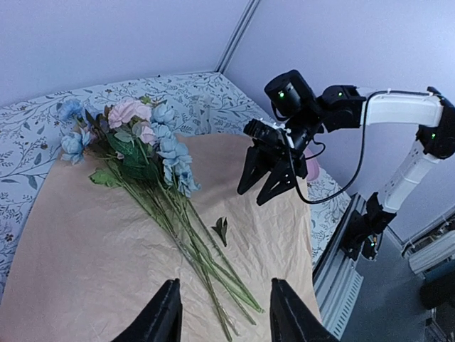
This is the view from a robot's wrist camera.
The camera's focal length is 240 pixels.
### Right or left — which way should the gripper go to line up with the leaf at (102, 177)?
Left.

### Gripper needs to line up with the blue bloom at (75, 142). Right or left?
Left.

